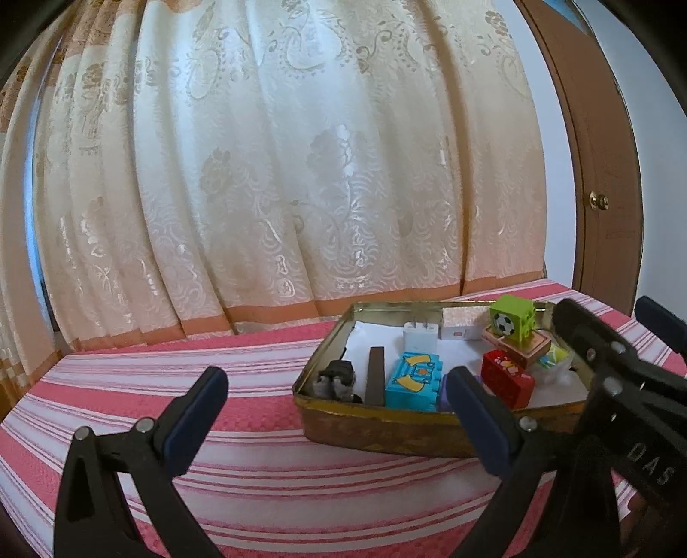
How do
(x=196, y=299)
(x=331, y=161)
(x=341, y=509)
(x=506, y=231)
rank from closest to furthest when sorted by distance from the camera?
(x=341, y=509)
(x=331, y=161)
(x=196, y=299)
(x=506, y=231)

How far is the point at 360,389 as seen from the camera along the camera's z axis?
0.842 ft

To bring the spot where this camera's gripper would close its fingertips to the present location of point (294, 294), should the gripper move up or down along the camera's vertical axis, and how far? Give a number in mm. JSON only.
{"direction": "up", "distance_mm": 33}

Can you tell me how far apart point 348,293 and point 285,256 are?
0.395ft

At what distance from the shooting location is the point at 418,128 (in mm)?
349

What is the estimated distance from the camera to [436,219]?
408 millimetres

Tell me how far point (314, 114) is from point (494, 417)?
1.351 feet

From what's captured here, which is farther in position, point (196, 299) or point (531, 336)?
point (196, 299)

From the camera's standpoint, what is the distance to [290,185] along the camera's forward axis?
37.5 cm

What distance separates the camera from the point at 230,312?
440mm

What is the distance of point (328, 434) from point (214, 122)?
1.434ft

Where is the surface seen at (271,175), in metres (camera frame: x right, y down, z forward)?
(-0.093, -0.168, 0.341)

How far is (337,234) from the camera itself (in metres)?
0.396

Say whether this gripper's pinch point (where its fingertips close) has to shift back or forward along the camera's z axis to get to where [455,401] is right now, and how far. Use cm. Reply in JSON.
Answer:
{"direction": "back", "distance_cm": 3.7}

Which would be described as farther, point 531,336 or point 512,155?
point 512,155

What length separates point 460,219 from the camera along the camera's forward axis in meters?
0.408

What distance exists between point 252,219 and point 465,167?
0.358 meters

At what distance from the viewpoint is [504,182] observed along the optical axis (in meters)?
0.382

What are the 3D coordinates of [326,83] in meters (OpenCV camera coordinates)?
(-0.013, -0.316, 0.301)

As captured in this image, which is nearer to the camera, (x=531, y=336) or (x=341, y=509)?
(x=341, y=509)

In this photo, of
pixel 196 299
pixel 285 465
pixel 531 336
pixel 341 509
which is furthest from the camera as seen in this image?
pixel 196 299

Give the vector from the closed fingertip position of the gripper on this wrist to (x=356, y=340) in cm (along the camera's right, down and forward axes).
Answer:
(2.7, 2.7, 20.8)

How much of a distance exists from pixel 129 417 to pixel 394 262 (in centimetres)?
44.8

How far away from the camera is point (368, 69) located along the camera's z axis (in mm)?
337

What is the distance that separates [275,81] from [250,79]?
57mm

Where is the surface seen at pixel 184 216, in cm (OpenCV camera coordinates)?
(-23.8, -12.2, 35.2)

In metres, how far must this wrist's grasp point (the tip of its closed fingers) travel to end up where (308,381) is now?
0.103
